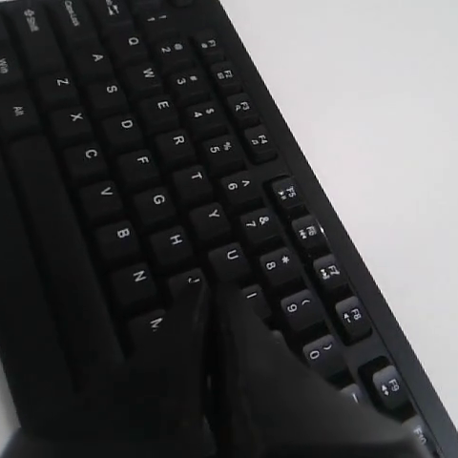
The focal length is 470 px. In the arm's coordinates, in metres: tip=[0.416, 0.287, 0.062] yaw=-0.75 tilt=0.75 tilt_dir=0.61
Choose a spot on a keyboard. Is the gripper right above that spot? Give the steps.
Keyboard: pixel (130, 166)
Going straight down, the gripper lands at: (175, 357)
Offset right in the picture ≈ -0.021 m
Offset up in the picture ≈ 0.077 m
Picture right, in the arm's axes = (cos(yaw), sin(yaw)) = (cos(-0.75), sin(-0.75)) = (0.732, -0.682)
Picture up, in the arm's axes = (-sin(yaw), cos(yaw)) = (0.682, 0.732)
Move = offset right · picture right + offset up · picture up = -0.021 · (0.732, -0.682) + 0.077 · (0.682, 0.732) = (0.037, 0.071) m
Target = tip + move = (0.416, 0.287) + (0.037, 0.071) = (0.453, 0.358) m
Length of the move = √(0.037² + 0.071²) = 0.080 m
Lined up (within 0.02 m)? 0.080 ≥ 0.02, so no
